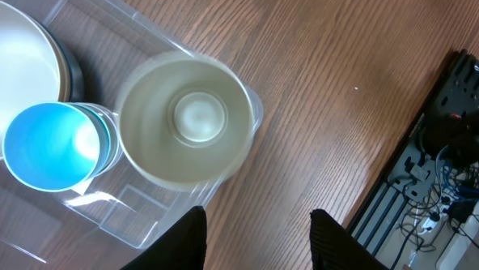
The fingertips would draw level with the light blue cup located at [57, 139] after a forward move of 14.8 cm.
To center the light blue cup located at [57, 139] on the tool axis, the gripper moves 19.6 cm to the left and 5.2 cm down.
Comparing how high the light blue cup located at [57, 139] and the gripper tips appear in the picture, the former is higher.
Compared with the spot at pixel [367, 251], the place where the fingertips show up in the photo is higher.
